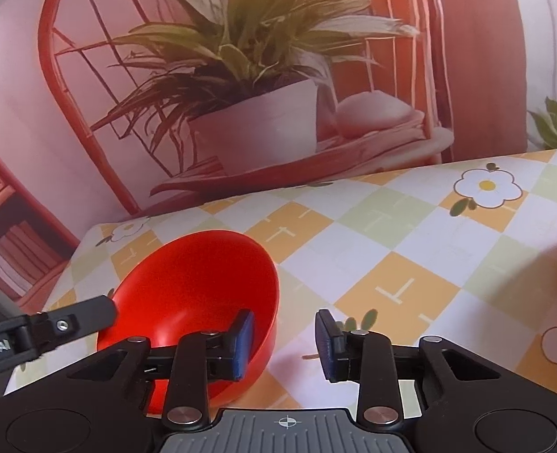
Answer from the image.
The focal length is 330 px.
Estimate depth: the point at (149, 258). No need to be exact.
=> The point at (149, 258) appears at a camera distance of 21 centimeters.
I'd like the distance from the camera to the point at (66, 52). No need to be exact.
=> The camera is separated from the point at (66, 52) by 26 centimeters.
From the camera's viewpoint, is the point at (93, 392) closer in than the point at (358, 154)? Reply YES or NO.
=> YES
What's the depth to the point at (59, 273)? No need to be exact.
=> The point at (59, 273) appears at a camera distance of 48 centimeters.
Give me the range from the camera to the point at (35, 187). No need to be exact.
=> Relative to the camera, the point at (35, 187) sits at a depth of 37 centimeters.
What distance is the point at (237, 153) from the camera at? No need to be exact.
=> The point at (237, 153) has a depth from the camera of 38 centimeters.
